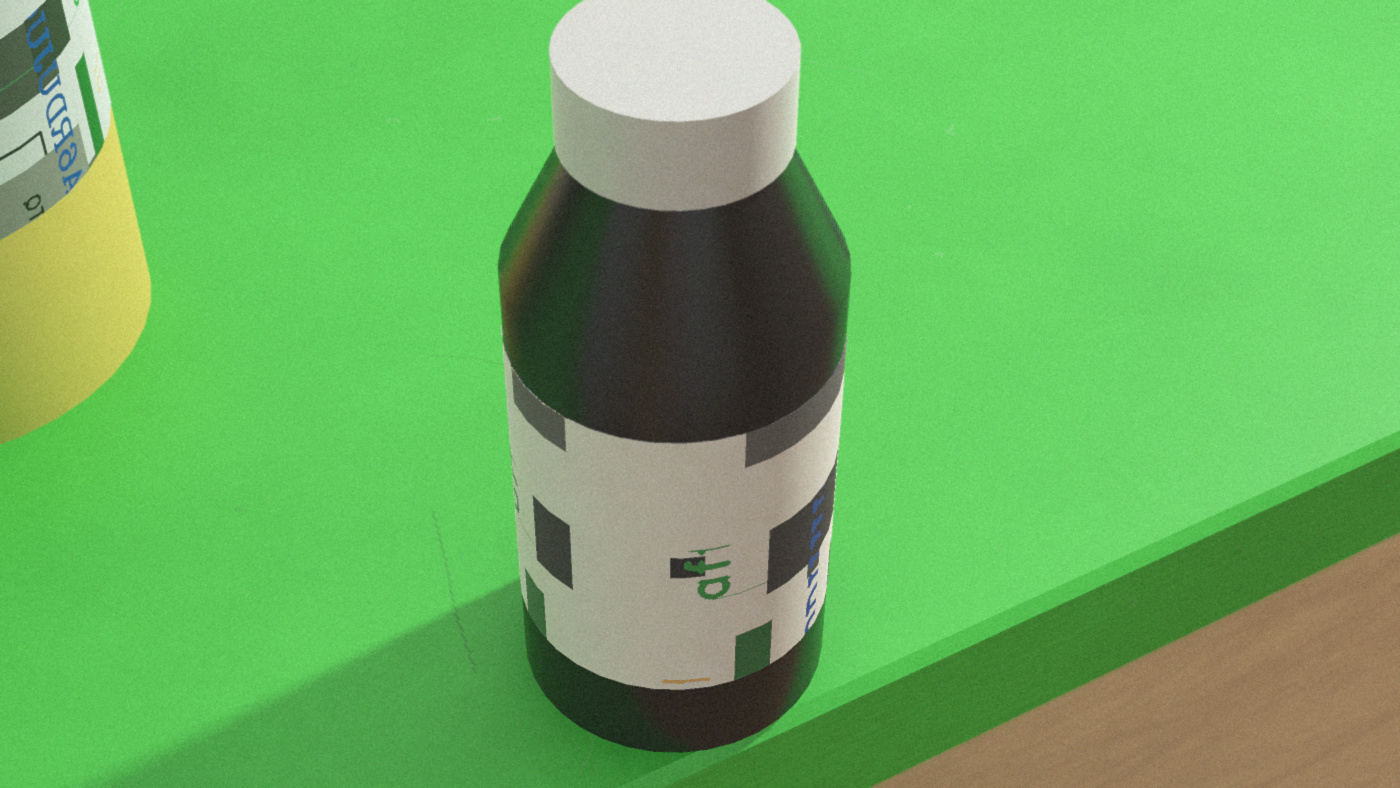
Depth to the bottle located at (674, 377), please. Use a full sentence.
Looking through the camera, the bottle located at (674, 377) is about 253 millimetres away.

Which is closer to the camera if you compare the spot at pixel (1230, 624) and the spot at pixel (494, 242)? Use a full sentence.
Looking at the spot at pixel (1230, 624) and the spot at pixel (494, 242), what sits nearer the lens is the spot at pixel (494, 242).

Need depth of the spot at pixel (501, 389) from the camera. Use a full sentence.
From where the picture was taken, the spot at pixel (501, 389) is about 361 millimetres away.

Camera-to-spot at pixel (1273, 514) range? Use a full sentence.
Along the camera's viewing axis, the spot at pixel (1273, 514) is 347 millimetres out.

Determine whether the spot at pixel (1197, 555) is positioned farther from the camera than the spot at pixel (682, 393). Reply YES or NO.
YES.

